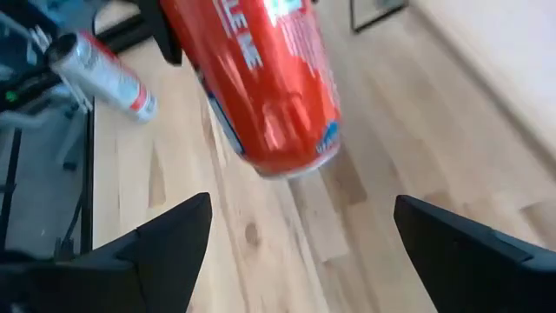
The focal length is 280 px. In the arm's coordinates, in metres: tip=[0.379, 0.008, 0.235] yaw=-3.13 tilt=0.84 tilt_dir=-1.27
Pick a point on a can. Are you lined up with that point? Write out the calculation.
Can: pixel (260, 78)
Spot straight below the gripper: (357, 259)
Error right in the picture ≈ -0.016 m
Error up in the picture ≈ 0.051 m
Picture right, in the arm's axes = (cos(yaw), sin(yaw)) = (cos(-3.13), sin(-3.13)) = (-1.000, -0.012)
Picture up, in the arm's axes = (-sin(yaw), cos(yaw)) = (0.012, -1.000)
Move = error right * picture right + error up * picture up = -0.016 * (-1.000, -0.012) + 0.051 * (0.012, -1.000) = (0.017, -0.051) m
New position = tip + move = (0.379, 0.008) + (0.017, -0.051) = (0.396, -0.043) m
Length of the move = sqrt(0.017^2 + (-0.051)^2) = 0.054 m
Lined up (within 0.02 m)? 0.054 >= 0.02, so no
